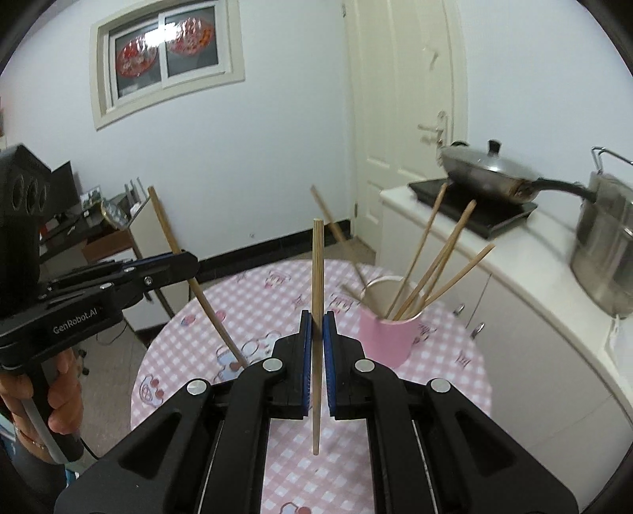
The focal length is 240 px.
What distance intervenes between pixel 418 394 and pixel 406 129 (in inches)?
50.99

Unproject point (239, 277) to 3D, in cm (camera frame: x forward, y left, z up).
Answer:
(51.4, 16.4, -4.3)

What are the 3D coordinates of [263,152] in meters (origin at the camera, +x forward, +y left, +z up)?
(1.474, 0.341, 0.693)

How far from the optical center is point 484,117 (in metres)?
0.63

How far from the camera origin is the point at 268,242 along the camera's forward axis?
1.82 m

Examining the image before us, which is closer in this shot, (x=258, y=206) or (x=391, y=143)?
(x=391, y=143)

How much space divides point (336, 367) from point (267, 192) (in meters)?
1.66

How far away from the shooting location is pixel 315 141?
1555 millimetres

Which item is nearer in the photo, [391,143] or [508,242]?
[508,242]

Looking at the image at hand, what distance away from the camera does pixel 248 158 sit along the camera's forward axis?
1462 millimetres

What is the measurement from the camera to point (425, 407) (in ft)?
0.20

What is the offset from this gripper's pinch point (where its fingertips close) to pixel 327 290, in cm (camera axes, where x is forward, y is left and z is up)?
(33.1, -2.2, -2.5)

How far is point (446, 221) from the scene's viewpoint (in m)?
0.52

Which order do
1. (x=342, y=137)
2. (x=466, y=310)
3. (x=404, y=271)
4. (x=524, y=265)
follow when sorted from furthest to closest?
1. (x=342, y=137)
2. (x=404, y=271)
3. (x=466, y=310)
4. (x=524, y=265)

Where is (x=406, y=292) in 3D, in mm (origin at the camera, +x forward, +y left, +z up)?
(305, -119, -45)

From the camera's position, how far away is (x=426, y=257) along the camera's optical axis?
0.55 meters

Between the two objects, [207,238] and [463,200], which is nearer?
[463,200]

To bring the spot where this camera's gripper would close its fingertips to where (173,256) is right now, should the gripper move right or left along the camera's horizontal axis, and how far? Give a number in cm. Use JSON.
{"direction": "left", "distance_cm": 9.2}

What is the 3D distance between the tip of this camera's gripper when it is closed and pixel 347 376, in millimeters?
53

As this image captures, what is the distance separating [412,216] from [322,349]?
52.5 cm

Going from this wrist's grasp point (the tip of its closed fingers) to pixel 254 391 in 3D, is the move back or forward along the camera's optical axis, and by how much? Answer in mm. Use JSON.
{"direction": "back", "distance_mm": 65}

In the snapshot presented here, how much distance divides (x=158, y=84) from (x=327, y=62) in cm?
113.7

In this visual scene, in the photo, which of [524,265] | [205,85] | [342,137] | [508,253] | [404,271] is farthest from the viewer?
[342,137]

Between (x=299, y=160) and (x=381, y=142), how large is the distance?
57.9cm

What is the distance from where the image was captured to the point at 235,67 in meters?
1.10

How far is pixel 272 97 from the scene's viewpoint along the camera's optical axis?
1.30 m

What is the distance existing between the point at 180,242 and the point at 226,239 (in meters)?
0.34
